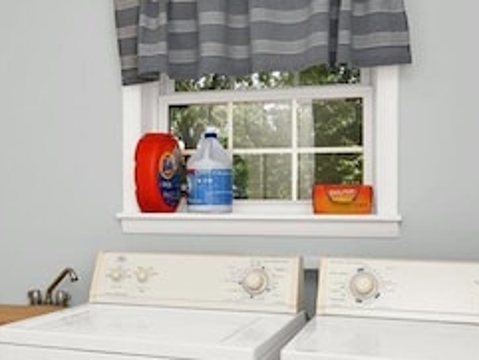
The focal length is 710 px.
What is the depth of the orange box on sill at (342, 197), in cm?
234.9
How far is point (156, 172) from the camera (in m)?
2.492
